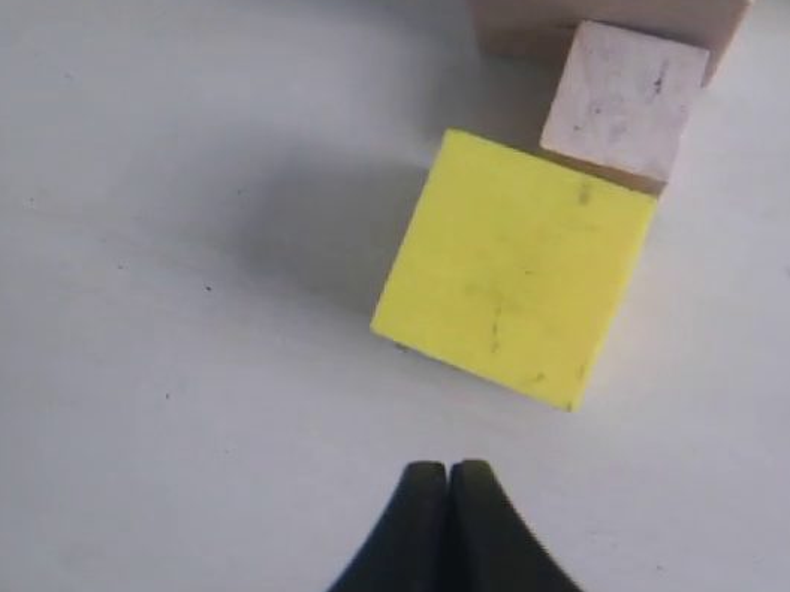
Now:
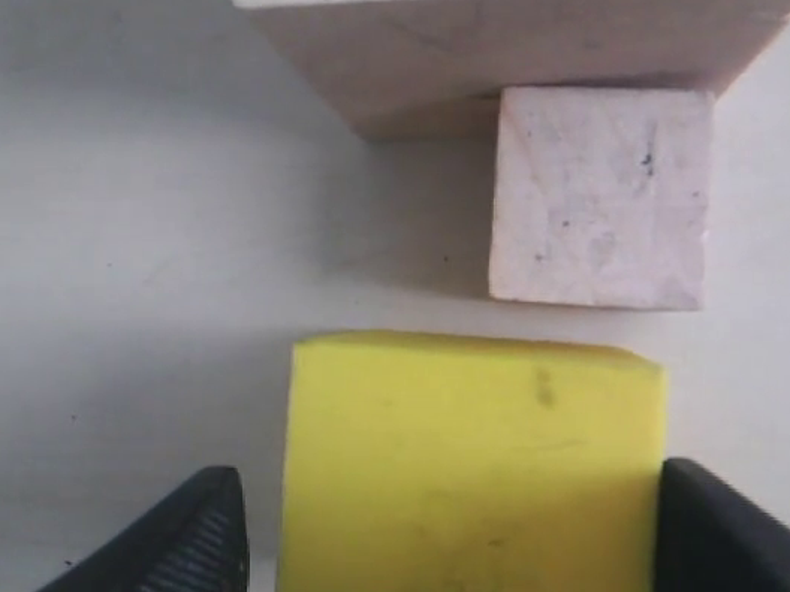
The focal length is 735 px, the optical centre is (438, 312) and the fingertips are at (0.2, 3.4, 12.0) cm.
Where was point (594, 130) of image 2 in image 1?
[630, 57]
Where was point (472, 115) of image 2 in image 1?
[556, 43]
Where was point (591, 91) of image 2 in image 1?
[633, 33]
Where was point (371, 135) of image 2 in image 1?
[484, 47]
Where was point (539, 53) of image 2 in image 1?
out of view
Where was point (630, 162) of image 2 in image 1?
[647, 81]
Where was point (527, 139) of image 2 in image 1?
[588, 55]
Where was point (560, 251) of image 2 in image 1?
[590, 127]
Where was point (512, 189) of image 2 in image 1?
[571, 84]
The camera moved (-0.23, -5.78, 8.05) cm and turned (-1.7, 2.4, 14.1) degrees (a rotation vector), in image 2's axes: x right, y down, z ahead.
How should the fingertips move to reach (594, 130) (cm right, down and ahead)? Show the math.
In image 1: (630, 57)
Lens distortion: small
Without the rotation = (630, 57) rotated by (1.7, -2.4, -14.1) degrees = (529, -1)
Disparity in y = -1 - 130 = -131 px
Pixels from centre = -1 - 312 = -313 px
Depth = (focal length * move down - pixels from centre * move ahead) / disparity = (735 * (-5.78) - (-313) * 8.05) / (-131) = (-4248.3 - (-2519.65)) / (-131) = -1728.65 / (-131) = 13.2 cm
Right of the camera = (x - centre x) * depth / focal length = (594 - 438) * 13.2 / 735 = 2.8 cm
Down from the camera = (y - centre y) * depth / focal length = (130 - 312) * 13.2 / 735 = -3.3 cm
Offset = (right, down, depth) - fingertips = (2.8, -3.3, 13.2) - (0.2, 3.4, 12.0) = (2.6, -6.7, 1.2) cm
If I closed now, would that point be between the fingertips? no
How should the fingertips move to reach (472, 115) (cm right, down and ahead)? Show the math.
In image 1: (556, 43)
Lens distortion: small
Without the rotation = (556, 43) rotated by (1.7, -2.4, -14.1) degrees = (454, 2)
Disparity in y = 2 - 115 = -113 px
Pixels from centre = 2 - 312 = -310 px
Depth = (focal length * move down - pixels from centre * move ahead) / disparity = (735 * (-5.78) - (-310) * 8.05) / (-113) = (-4248.3 - (-2495.5)) / (-113) = -1752.8 / (-113) = 15.5 cm
Right of the camera = (x - centre x) * depth / focal length = (472 - 438) * 15.5 / 735 = 0.7 cm
Down from the camera = (y - centre y) * depth / focal length = (115 - 312) * 15.5 / 735 = -4.2 cm
Offset = (right, down, depth) - fingertips = (0.7, -4.2, 15.5) - (0.2, 3.4, 12.0) = (0.5, -7.6, 3.5) cm
If I closed now, would that point be between the fingertips? no
